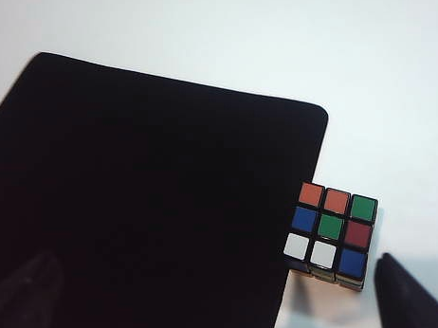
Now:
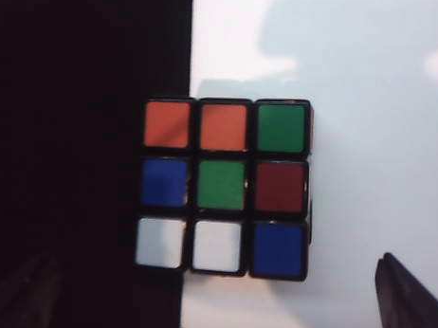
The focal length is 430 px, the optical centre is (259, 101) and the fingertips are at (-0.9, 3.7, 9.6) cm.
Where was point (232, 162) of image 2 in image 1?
[337, 218]
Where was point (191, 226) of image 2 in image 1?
[312, 242]
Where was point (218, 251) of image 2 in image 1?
[323, 257]
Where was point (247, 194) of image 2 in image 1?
[342, 234]
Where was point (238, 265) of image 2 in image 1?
[331, 266]
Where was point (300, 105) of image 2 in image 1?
[372, 200]
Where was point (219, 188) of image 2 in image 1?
[329, 228]
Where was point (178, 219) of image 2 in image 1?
[307, 237]
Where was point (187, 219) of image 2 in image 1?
[311, 238]
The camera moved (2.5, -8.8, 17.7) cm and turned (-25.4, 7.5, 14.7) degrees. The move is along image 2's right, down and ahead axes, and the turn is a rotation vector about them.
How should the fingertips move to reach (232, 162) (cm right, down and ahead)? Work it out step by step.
Match in image 1: (337, 218)
Lens distortion: small
With the camera's turn undone = (337, 218) rotated by (25.4, -7.5, -14.7) degrees = (281, 9)
Shift in y = 9 − 162 = -153 px
Pixels from centre = 9 − 101 = -92 px
Depth = (focal length × move down − pixels from centre × move ahead) / shift = (430 × (-8.8) − (-92) × 17.7) / (-153) = (-3784 − (-1628.4)) / (-153) = -2155.6 / (-153) = 14.1 cm
Right of the camera = (x − centre x) × depth / focal length = (232 − 259) × 14.1 / 430 = -0.9 cm
Down from the camera = (y − centre y) × depth / focal length = (162 − 101) × 14.1 / 430 = 2.0 cm
Offset = (right, down, depth) − fingertips = (-0.9, 2.0, 14.1) − (-0.9, 3.7, 9.6) = (0.0, -1.7, 4.5) cm
Between the fingers? no
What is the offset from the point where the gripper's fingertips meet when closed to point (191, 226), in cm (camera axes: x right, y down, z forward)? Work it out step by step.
Match in image 1: (312, 242)
Lens distortion: small
With the camera's turn undone = (312, 242) rotated by (25.4, -7.5, -14.7) degrees = (263, 38)
Shift in y = 38 − 226 = -188 px
Pixels from centre = 38 − 101 = -63 px
Depth = (focal length × move down − pixels from centre × move ahead) / shift = (430 × (-8.8) − (-63) × 17.7) / (-188) = (-3784 − (-1115.1)) / (-188) = -2668.9 / (-188) = 14.2 cm
Right of the camera = (x − centre x) × depth / focal length = (191 − 259) × 14.2 / 430 = -2.2 cm
Down from the camera = (y − centre y) × depth / focal length = (226 − 101) × 14.2 / 430 = 4.1 cm
Offset = (right, down, depth) − fingertips = (-2.2, 4.1, 14.2) − (-0.9, 3.7, 9.6) = (-1.3, 0.4, 4.6) cm
Between the fingers? no
